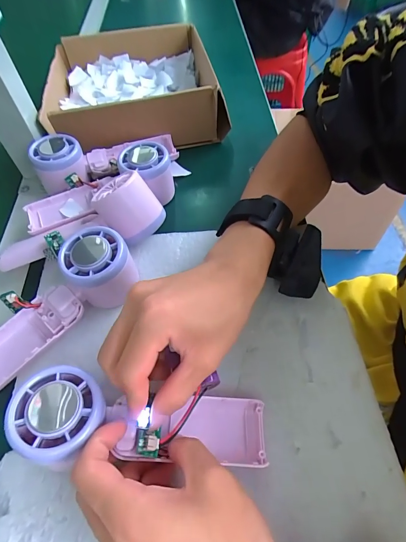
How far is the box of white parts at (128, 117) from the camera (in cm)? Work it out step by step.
Opposite edges: (38, 114), (224, 97)
Actual size ≈ 26.6 cm
Apparent size = √((224 − 38)² + (114 − 97)²) = 187 px
Focal length ≈ 320 px
Distance = focal length × actual size / apparent size = 320 × 26.6 / 187 = 45.5 cm
